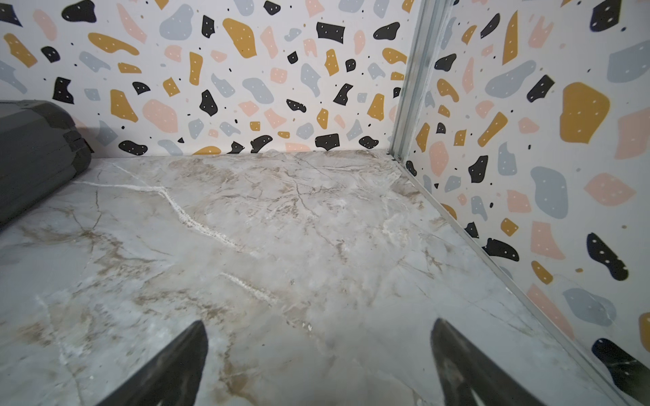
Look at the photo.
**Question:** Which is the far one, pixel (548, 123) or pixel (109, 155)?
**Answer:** Pixel (109, 155).

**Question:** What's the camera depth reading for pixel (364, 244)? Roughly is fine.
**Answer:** About 280 mm.

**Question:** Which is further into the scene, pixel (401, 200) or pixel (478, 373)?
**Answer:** Pixel (401, 200).

